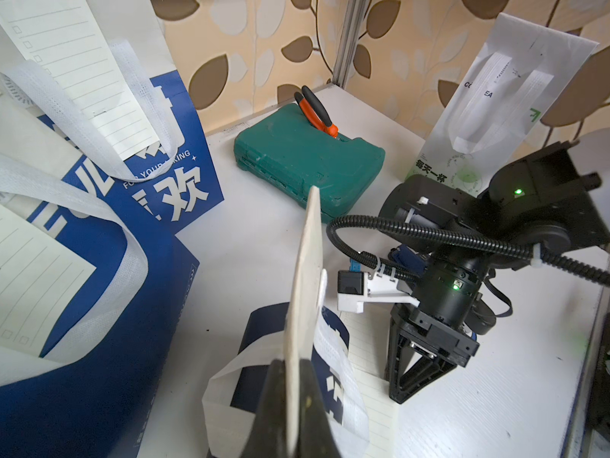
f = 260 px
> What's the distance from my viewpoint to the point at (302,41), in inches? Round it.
Around 25 inches.
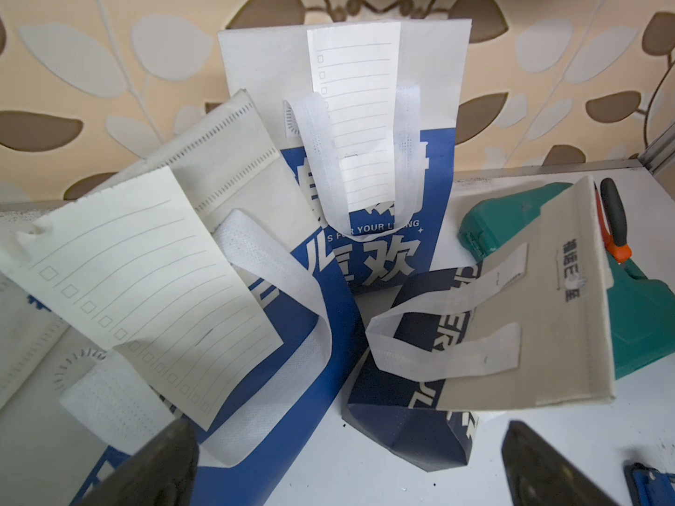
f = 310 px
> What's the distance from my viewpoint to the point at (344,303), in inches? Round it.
Around 10 inches.
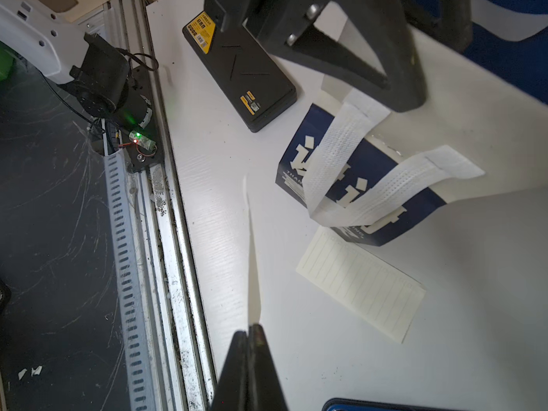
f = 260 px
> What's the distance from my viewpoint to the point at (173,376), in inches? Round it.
Around 14 inches.
